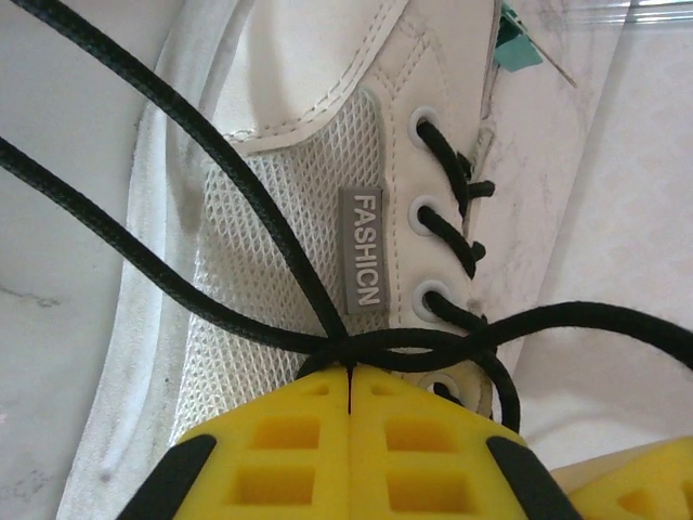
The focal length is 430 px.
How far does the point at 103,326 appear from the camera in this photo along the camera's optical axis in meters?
0.101

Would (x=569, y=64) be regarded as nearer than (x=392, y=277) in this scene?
No

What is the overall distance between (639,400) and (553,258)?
21.8 cm

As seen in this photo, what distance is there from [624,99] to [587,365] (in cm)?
39.3

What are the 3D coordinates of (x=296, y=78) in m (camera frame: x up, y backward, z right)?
(0.035, -0.081, -0.009)

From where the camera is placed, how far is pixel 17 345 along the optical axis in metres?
0.088

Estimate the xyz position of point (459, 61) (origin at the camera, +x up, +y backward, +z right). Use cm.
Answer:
(4.7, -10.1, 2.7)

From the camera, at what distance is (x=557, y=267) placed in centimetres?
63.4

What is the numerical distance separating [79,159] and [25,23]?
2.5cm

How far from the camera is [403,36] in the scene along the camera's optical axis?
0.086 meters

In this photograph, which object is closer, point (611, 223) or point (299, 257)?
point (299, 257)

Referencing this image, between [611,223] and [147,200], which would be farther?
[611,223]

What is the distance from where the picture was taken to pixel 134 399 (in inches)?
4.23

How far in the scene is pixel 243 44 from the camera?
0.081 m

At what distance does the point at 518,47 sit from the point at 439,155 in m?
0.180

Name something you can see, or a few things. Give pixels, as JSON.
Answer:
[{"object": "black laces", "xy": [261, 199]}]

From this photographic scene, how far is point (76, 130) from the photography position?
0.086 meters

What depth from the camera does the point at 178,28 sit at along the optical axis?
96 mm
